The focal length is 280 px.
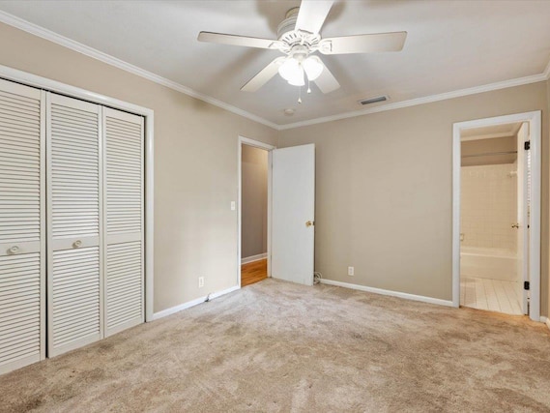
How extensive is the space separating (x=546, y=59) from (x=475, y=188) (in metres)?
3.26

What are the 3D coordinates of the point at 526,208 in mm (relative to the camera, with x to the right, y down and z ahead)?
(2611, 20, 2837)

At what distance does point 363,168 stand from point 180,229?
2509 millimetres

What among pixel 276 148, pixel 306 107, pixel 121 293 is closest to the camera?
pixel 121 293

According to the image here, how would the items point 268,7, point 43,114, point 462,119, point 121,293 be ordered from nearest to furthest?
point 268,7 → point 43,114 → point 121,293 → point 462,119

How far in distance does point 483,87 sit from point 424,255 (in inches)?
77.4

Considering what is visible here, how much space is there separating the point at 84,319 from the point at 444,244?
372cm

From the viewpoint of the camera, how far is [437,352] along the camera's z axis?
7.19 feet

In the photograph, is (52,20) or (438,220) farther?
(438,220)

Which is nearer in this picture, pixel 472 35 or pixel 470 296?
pixel 472 35

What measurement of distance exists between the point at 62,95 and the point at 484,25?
3.24 m

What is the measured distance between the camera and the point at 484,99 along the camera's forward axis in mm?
2990

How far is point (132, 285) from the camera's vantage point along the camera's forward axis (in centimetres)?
268

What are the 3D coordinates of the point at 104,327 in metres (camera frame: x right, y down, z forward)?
(-1.50, 1.07, 2.45)

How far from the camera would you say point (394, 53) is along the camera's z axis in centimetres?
233

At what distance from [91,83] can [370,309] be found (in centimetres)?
351

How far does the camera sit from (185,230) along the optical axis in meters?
3.14

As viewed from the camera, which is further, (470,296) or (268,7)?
(470,296)

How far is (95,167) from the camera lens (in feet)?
7.87

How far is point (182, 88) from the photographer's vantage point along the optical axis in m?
3.05

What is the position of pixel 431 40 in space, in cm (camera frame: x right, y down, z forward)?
(122, -129, 213)

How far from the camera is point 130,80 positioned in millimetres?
2638

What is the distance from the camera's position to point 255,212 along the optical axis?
19.3 ft
